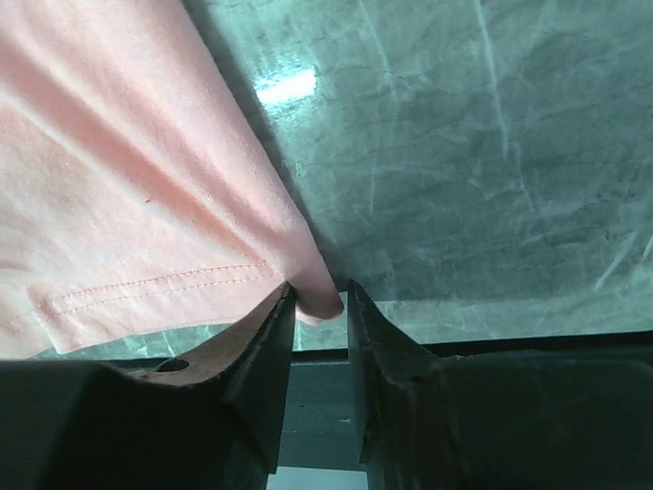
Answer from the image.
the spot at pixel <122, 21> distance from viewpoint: 0.096 m
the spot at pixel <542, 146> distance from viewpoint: 0.101 m
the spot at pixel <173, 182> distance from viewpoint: 0.124 m
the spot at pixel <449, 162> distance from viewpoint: 0.109 m
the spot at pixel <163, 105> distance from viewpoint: 0.108 m
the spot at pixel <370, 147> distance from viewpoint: 0.111 m
